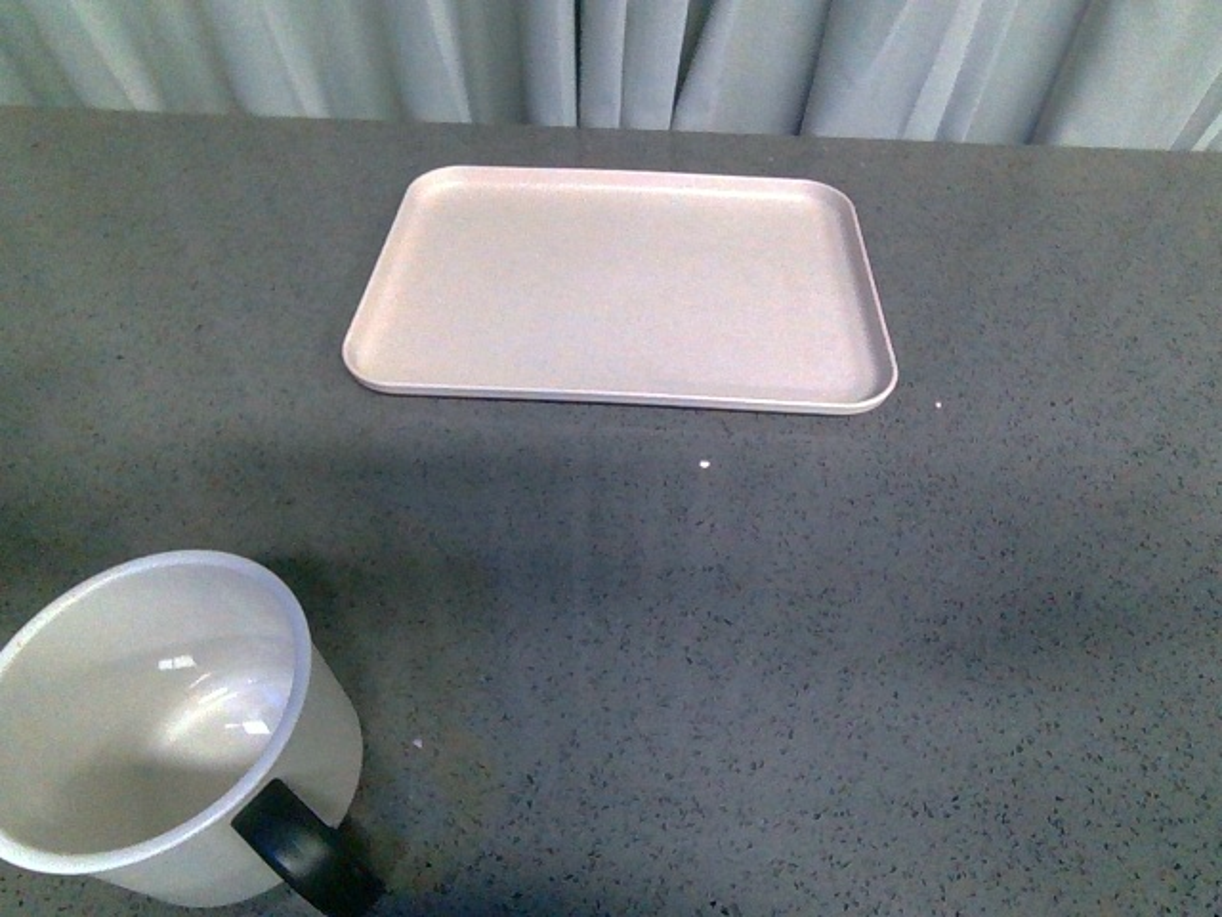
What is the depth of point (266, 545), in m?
0.353
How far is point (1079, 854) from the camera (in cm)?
27.6
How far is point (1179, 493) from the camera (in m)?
0.383
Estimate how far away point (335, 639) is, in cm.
33.0
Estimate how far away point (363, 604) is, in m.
0.345
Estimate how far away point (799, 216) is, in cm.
53.1
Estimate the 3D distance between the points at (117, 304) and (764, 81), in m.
0.507
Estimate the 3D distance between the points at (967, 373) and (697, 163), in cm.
26.9
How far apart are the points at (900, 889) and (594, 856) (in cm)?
11.0
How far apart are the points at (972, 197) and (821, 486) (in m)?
0.308
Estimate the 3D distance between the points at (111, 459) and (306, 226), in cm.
22.1
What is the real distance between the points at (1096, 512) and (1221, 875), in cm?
16.4
